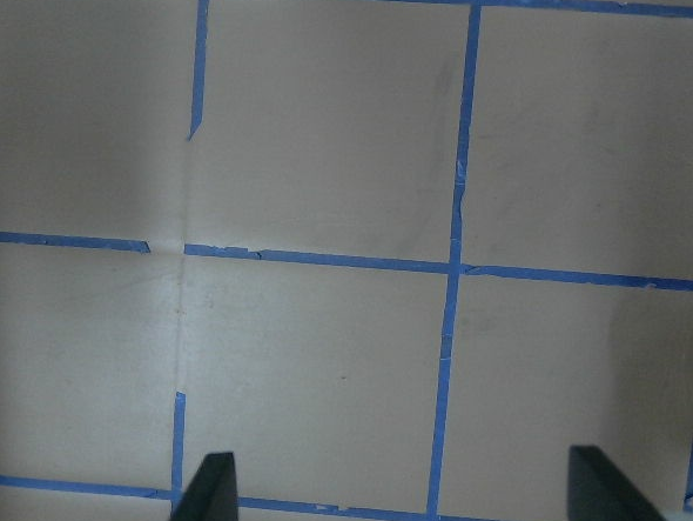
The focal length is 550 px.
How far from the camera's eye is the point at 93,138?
1.660ft

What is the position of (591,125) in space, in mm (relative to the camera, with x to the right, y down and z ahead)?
(216, -119, 479)

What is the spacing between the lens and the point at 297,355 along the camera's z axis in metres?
0.509

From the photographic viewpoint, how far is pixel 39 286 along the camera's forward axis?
1.705 ft

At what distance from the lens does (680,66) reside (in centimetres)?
47.0

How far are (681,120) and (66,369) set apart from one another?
60.7cm

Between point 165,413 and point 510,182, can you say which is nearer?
point 510,182

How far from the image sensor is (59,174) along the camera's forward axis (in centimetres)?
51.1

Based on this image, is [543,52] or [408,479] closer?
[543,52]

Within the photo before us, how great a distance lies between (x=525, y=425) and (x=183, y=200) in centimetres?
37.7

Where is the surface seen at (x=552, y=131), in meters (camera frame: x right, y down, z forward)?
(0.183, -0.114, 0.481)

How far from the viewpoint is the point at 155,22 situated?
1.625 feet

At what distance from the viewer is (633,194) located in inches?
18.91

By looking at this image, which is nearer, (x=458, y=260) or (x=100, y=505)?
(x=458, y=260)

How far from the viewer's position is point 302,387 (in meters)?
0.511

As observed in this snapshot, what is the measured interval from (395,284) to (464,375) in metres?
0.106

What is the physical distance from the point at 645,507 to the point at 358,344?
0.398 meters

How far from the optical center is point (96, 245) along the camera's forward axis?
1.682 feet

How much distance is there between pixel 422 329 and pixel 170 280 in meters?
0.237

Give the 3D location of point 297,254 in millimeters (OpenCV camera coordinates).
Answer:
(-45, -5, 502)

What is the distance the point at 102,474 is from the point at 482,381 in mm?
373
